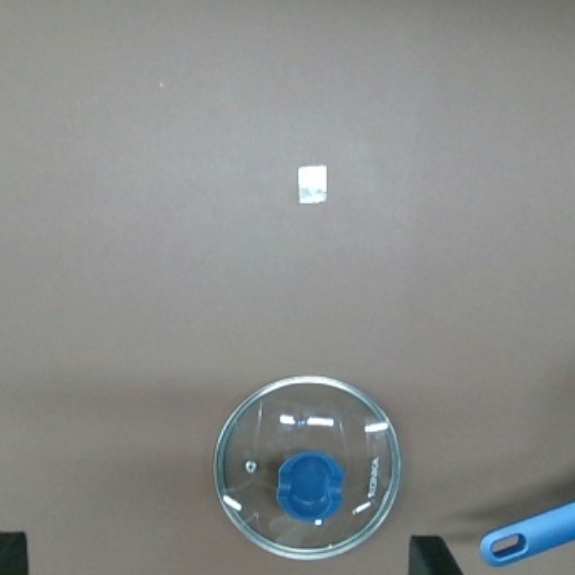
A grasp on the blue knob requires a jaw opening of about 2in.
